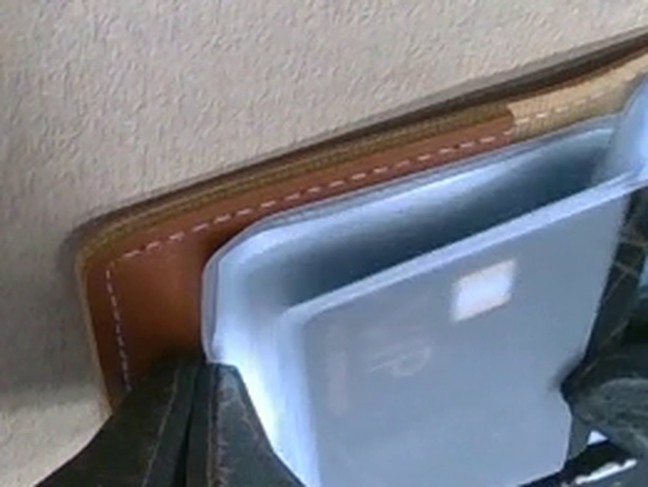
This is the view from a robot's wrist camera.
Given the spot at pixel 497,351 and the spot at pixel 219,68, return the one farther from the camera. spot at pixel 497,351
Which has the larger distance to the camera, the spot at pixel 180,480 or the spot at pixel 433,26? spot at pixel 433,26
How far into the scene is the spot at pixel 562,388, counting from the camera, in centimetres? 18.4
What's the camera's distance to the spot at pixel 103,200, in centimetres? 12.0
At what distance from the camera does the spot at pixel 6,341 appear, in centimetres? 12.9
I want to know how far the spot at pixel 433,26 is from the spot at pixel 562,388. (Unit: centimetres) 8.1
